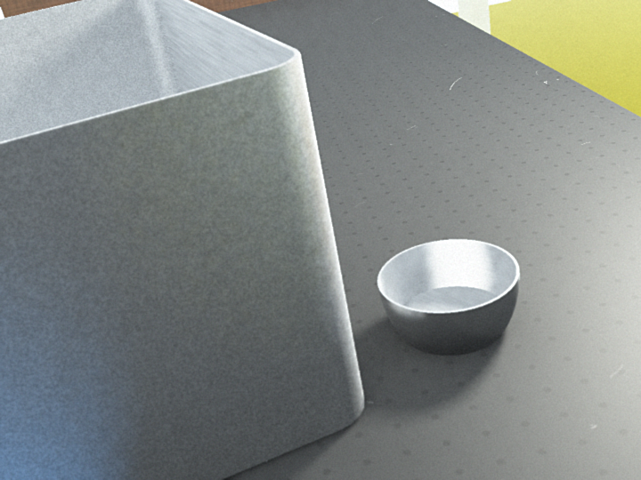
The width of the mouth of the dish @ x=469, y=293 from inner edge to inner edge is 7.0 cm.
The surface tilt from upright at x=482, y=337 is 19 degrees.
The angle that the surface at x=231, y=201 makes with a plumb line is 0 degrees.
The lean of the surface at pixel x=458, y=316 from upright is 2 degrees.
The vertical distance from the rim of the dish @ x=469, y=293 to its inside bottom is 2.7 cm.
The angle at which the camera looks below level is 27 degrees.
